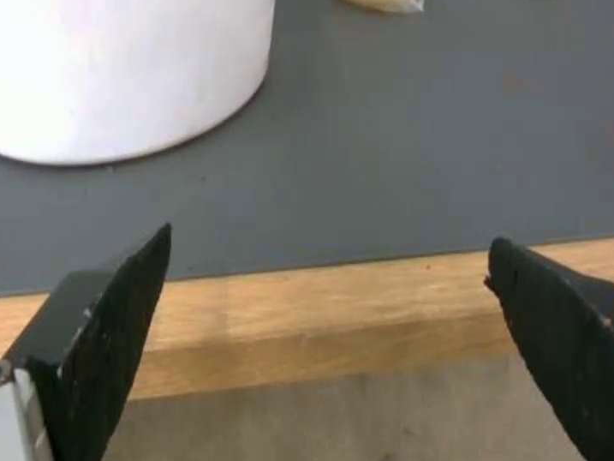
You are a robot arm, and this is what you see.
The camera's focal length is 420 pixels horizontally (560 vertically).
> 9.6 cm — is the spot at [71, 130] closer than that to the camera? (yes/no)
no
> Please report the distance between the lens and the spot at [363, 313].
16.5 cm
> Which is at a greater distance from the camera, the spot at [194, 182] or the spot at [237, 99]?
the spot at [237, 99]
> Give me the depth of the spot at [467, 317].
16.7 cm
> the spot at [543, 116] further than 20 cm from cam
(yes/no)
yes
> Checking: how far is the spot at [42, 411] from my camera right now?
7.3 cm
